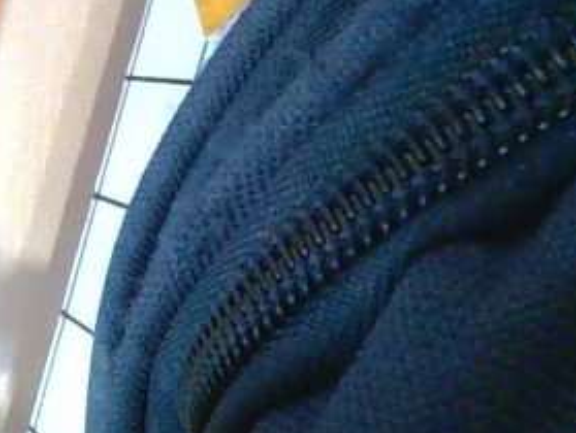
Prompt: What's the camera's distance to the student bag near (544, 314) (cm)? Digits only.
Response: 6.6

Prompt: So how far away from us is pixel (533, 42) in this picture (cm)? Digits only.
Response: 7.2

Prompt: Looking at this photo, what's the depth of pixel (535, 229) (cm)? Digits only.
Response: 7.1

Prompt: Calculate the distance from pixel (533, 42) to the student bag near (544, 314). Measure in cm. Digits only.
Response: 2.4

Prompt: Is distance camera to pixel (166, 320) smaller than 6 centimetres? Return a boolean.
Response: False

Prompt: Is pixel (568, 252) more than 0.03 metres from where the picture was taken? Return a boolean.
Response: True

